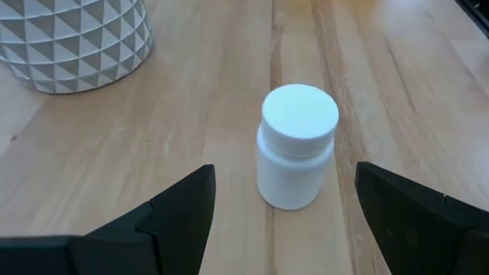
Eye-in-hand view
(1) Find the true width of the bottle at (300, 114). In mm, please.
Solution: Roughly 39 mm.
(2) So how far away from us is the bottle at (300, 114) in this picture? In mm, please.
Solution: I'd estimate 135 mm.
